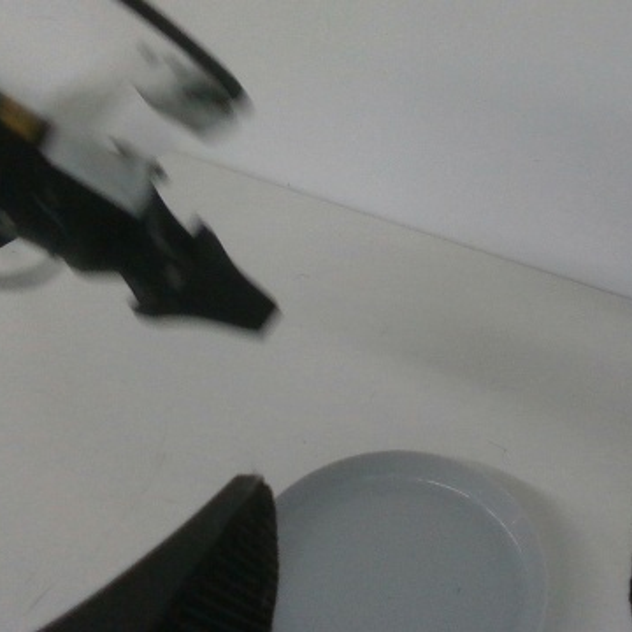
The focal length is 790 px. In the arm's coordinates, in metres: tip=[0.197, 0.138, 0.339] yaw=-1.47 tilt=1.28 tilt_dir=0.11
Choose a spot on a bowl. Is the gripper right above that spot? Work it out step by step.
Bowl: pixel (415, 545)
Spot straight below the gripper: below the image
Gap right in the image ≈ -0.023 m
Gap up in the image ≈ 0.244 m
Image right, in the arm's axes = (cos(yaw), sin(yaw)) = (cos(-1.47), sin(-1.47)) = (0.101, -0.995)
Image up, in the arm's axes = (-sin(yaw), cos(yaw)) = (0.995, 0.101)
Move = gap right * image right + gap up * image up = -0.023 * (0.101, -0.995) + 0.244 * (0.995, 0.101) = (0.240, 0.048) m
Goal = tip + move = (0.197, 0.138) + (0.240, 0.048) = (0.437, 0.186) m
Length of the move = sqrt(0.240^2 + 0.048^2) = 0.245 m
Lined up (within 0.02 m)? 0.245 >= 0.02, so no
